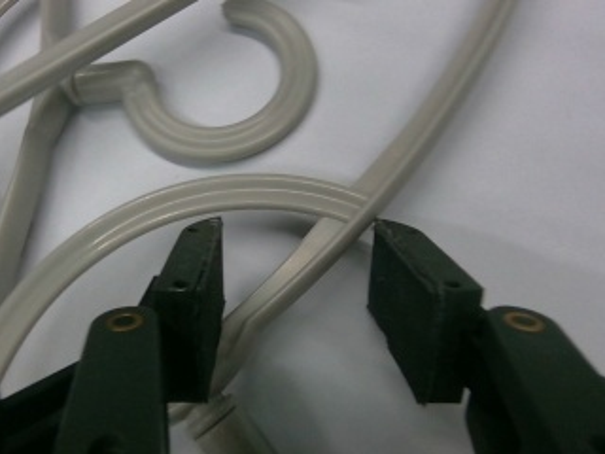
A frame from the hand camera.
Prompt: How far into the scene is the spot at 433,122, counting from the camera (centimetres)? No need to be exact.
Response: Approximately 12 centimetres.

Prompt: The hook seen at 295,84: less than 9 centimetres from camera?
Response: no

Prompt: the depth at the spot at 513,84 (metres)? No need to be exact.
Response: The spot at 513,84 sits about 0.13 metres away.

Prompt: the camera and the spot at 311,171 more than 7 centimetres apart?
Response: yes

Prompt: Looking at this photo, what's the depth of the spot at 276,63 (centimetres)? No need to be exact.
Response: Approximately 14 centimetres.

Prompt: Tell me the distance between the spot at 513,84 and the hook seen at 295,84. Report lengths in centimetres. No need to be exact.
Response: About 7 centimetres.

